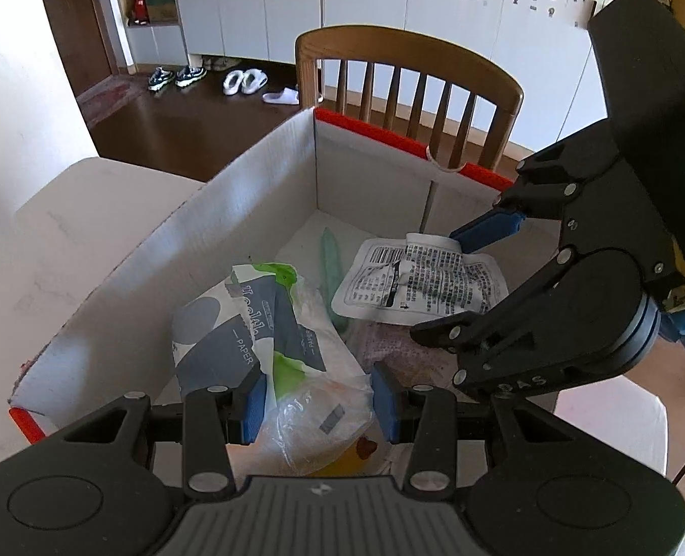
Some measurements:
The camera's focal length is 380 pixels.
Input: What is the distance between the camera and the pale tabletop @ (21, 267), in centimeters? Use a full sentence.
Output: The pale tabletop @ (21, 267) appears at a camera distance of 27.3 centimetres.
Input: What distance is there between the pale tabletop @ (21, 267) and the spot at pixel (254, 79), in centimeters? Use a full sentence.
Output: Measured point to point, the pale tabletop @ (21, 267) and the spot at pixel (254, 79) are 194.5 centimetres apart.
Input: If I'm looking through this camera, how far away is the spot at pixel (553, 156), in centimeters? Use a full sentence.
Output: The z-distance from the camera to the spot at pixel (553, 156) is 13.5 centimetres.
